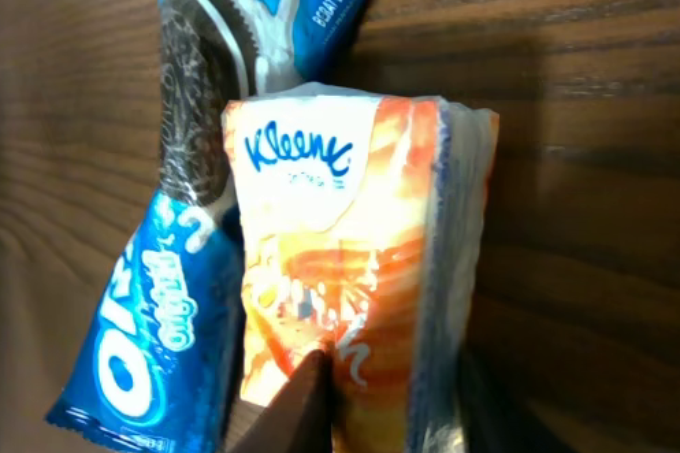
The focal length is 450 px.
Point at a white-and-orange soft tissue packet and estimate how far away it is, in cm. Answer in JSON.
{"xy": [360, 164], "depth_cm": 7.3}
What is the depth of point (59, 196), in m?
0.226
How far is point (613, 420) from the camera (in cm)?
8.1
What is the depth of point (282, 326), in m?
0.087
